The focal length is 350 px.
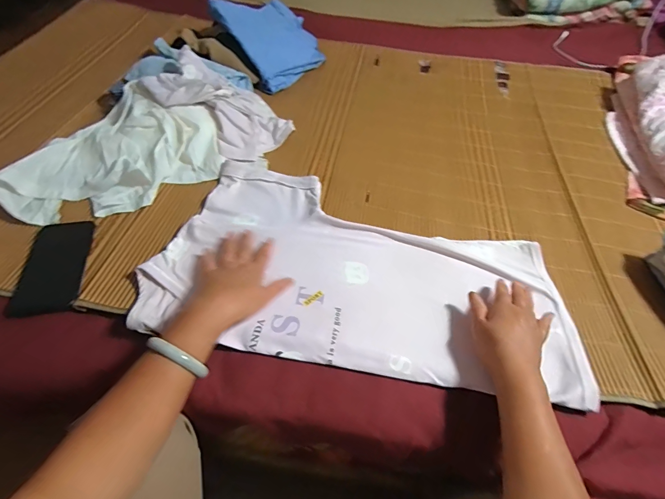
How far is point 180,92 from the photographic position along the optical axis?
2.159 feet

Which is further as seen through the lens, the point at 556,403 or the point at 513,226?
the point at 513,226

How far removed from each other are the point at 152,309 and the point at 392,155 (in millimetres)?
559

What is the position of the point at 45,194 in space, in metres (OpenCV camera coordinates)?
(-0.485, -0.093, 0.585)

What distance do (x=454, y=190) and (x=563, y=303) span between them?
0.948 ft

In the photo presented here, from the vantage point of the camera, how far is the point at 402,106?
888mm

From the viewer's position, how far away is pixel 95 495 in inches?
12.01

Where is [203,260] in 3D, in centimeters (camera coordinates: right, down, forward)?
(-19.5, 1.6, 52.6)

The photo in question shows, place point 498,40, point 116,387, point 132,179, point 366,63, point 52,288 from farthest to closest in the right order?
1. point 498,40
2. point 366,63
3. point 132,179
4. point 52,288
5. point 116,387

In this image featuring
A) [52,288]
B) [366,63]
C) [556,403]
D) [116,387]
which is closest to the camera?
[116,387]

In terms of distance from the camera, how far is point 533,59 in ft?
3.654

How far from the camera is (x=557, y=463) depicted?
328 mm

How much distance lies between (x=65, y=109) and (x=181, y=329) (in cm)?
69.1

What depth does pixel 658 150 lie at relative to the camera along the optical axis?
29.20 inches

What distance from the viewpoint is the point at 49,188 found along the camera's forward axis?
59.4cm

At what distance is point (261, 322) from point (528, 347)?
346 mm

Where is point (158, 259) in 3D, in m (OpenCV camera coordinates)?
(-0.261, 0.015, 0.521)

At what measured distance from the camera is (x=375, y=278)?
1.795 feet

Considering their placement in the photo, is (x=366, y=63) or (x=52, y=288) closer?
(x=52, y=288)

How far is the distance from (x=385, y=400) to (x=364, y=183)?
16.09 inches

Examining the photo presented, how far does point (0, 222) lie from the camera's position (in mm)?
538

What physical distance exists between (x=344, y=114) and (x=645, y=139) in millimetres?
691

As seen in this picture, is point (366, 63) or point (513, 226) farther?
point (366, 63)
